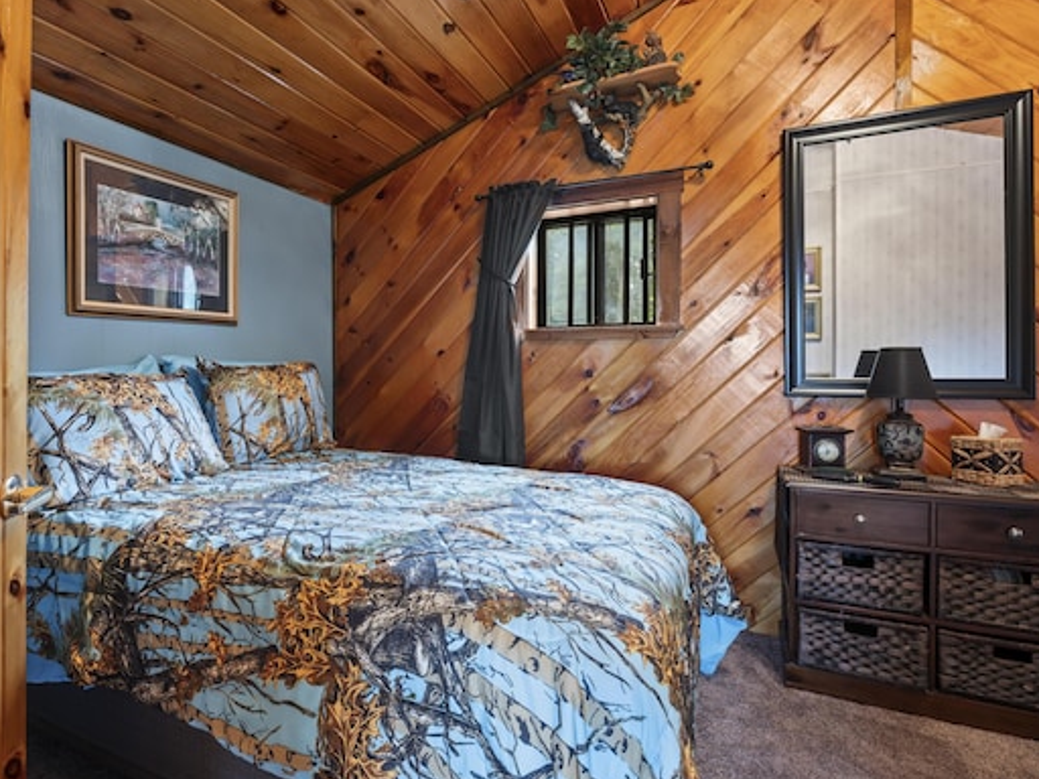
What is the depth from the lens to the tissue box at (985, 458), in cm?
197.4
